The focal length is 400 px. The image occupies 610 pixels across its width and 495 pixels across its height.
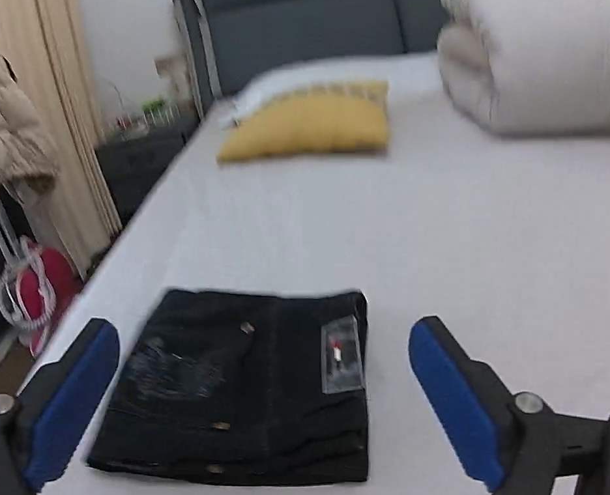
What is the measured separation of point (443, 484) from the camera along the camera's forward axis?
0.274 m

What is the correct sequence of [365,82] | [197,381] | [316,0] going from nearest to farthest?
[197,381], [365,82], [316,0]

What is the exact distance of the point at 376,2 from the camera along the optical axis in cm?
167.9

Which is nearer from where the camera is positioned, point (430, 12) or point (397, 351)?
point (397, 351)

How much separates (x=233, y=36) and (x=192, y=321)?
5.472ft

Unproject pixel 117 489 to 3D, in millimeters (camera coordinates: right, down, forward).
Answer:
(-161, 227, 286)

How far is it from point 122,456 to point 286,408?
0.154 meters

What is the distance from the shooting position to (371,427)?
33.4 cm

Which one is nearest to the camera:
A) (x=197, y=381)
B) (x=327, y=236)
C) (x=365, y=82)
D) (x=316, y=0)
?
(x=197, y=381)

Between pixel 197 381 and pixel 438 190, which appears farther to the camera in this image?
pixel 438 190

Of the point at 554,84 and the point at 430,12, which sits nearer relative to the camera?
the point at 554,84

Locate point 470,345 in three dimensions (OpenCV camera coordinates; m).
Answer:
(0.180, 0.109, 0.398)

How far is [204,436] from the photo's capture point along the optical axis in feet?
1.022

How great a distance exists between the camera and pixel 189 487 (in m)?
0.293

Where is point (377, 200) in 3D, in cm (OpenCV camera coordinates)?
(13.1, -8.1, 70.3)

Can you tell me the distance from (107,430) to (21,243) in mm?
1161

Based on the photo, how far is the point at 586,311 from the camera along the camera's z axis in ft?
1.306

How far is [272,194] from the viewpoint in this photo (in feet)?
2.540

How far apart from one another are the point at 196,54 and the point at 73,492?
187.0cm

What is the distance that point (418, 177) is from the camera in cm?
76.1

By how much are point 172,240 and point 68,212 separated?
3.536 ft

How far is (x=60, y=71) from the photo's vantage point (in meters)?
1.381

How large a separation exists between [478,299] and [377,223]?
229 millimetres
